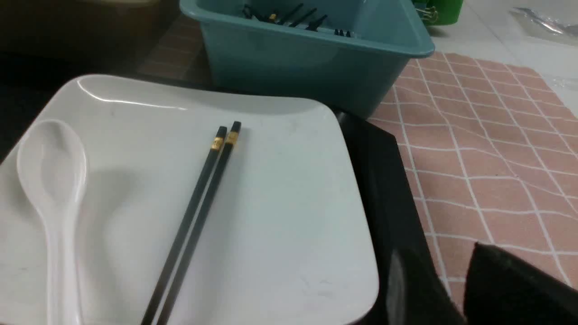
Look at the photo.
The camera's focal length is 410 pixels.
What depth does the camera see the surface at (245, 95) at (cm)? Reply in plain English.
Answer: Looking through the camera, the surface at (245, 95) is about 39.1 centimeters away.
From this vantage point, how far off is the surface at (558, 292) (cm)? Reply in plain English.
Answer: Along the camera's viewing axis, the surface at (558, 292) is 8.5 centimeters out.
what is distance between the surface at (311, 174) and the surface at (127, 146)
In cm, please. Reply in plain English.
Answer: The surface at (127, 146) lies at a distance from the surface at (311, 174) of about 15.2 centimeters.
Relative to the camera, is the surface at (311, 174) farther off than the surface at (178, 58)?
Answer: no
